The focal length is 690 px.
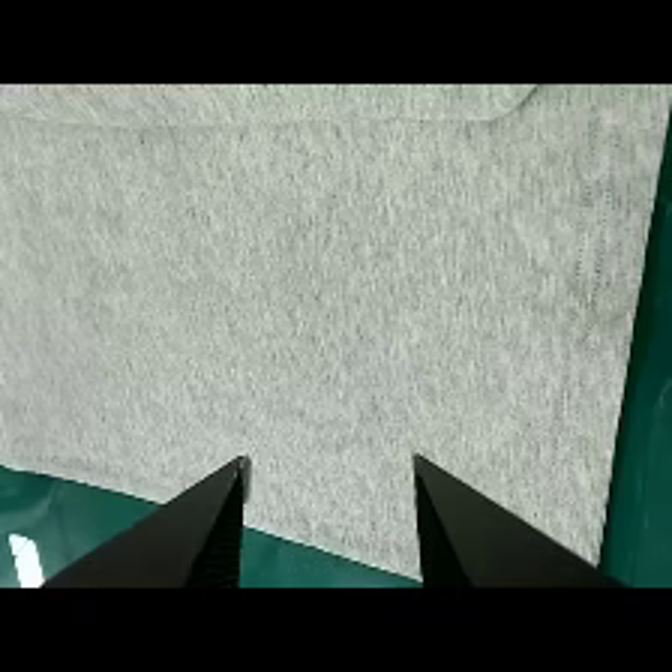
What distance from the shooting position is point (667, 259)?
23.3 cm

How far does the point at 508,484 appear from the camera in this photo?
0.28m

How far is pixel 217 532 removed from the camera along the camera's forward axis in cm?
13.6

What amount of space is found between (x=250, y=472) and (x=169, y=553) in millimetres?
219

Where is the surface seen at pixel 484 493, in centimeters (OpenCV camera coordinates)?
(7.9, 4.9, 28.2)

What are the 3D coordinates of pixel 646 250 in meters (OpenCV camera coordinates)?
(0.120, -0.042, 0.234)

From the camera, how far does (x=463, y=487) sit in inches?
5.64

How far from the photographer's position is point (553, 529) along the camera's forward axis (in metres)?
0.27

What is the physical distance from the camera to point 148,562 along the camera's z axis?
11.2 cm

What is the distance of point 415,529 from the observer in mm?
303

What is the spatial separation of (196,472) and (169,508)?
21.8 cm

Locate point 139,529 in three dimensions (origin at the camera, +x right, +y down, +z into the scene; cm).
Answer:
(-2.8, 2.8, 12.5)

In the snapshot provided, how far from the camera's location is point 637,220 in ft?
0.75

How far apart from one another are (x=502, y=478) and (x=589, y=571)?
0.580ft

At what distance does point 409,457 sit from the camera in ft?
0.96
